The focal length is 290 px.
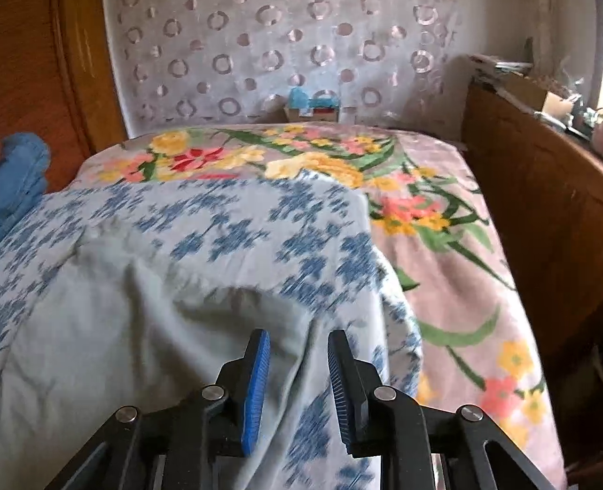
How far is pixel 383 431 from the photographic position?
0.068 meters

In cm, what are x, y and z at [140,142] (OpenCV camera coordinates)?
(-72.8, -49.0, 120.4)

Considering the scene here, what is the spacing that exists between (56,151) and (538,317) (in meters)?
2.160

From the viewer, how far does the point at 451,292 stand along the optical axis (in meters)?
0.545

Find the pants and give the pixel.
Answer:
[136, 313]

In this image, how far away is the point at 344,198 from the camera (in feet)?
0.980

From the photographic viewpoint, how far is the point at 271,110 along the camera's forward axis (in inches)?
78.18

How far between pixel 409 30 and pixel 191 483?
2.197 m

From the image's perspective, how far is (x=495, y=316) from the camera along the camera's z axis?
486 millimetres

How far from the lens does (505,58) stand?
138.7 centimetres

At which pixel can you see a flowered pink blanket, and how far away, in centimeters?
(442, 252), 63.3 centimeters

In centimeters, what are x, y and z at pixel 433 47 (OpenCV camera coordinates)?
(86.4, -133.1, 156.5)

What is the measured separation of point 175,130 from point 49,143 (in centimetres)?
61.1

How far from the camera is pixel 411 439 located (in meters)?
0.058

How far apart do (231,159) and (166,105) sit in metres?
1.416

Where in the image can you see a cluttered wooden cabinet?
(559, 229)

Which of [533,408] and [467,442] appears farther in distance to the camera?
[533,408]

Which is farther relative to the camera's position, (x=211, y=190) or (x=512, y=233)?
(x=512, y=233)

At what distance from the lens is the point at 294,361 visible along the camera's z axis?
0.161 metres

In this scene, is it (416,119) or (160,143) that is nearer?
(160,143)
